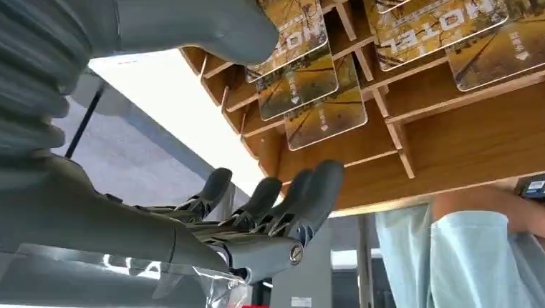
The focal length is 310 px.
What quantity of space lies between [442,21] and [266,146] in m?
0.155

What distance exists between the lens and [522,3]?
146mm

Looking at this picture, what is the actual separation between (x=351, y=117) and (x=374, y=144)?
0.045 metres

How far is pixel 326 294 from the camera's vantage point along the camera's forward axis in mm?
994

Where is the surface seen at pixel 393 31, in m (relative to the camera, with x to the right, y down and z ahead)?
(0.061, -0.062, 0.157)

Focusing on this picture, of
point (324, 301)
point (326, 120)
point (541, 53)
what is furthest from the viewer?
point (324, 301)

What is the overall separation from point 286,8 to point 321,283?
1000mm

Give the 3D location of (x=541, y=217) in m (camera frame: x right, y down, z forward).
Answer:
(0.432, 0.103, 0.490)

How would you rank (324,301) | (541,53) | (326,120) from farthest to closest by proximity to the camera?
(324,301) → (326,120) → (541,53)

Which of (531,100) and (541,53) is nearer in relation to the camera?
(541,53)

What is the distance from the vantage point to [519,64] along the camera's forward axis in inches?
5.65

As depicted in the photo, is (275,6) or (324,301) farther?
(324,301)

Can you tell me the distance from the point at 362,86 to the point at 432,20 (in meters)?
0.051

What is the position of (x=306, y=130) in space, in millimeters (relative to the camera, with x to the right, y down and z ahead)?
(22, -15, 203)

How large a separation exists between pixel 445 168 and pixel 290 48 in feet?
0.450

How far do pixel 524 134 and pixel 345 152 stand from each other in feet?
0.376

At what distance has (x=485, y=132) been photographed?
0.214 meters

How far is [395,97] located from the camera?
19.9 cm

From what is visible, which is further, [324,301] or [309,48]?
[324,301]

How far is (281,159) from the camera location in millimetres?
270

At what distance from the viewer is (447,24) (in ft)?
0.469

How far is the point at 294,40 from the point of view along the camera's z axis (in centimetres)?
17.3

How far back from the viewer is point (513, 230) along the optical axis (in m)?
0.492
